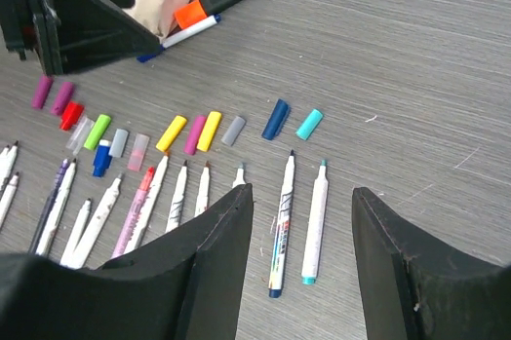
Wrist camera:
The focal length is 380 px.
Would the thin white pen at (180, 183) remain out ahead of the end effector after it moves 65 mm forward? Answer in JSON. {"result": true}
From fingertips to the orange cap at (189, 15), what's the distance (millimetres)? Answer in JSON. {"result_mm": 352}
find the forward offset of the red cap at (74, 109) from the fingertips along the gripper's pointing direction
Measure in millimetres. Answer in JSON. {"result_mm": 233}
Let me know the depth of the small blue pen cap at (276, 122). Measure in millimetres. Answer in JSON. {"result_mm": 378}
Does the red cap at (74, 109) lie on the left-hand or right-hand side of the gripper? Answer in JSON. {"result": "left"}
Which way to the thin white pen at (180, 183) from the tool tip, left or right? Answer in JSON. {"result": "left"}
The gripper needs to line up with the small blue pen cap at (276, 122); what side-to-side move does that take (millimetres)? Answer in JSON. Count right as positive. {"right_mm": -28}
